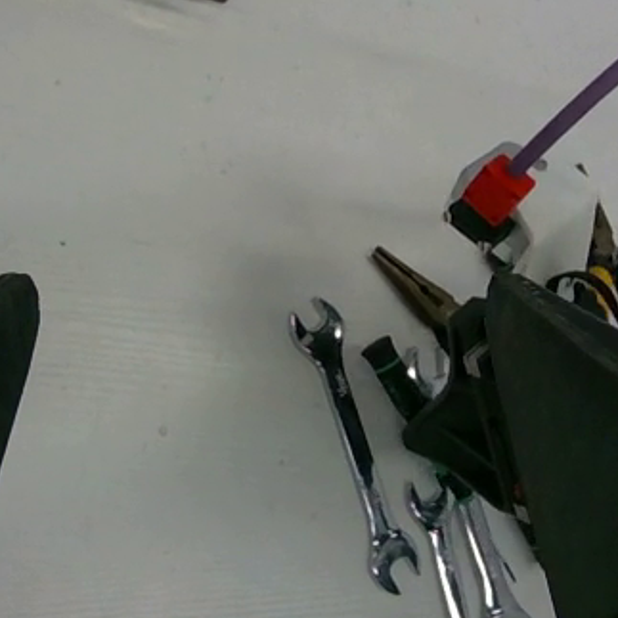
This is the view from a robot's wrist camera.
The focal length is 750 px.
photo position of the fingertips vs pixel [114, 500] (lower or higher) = higher
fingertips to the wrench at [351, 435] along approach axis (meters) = 0.08
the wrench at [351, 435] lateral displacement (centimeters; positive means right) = 4
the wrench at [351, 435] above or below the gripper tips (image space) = below
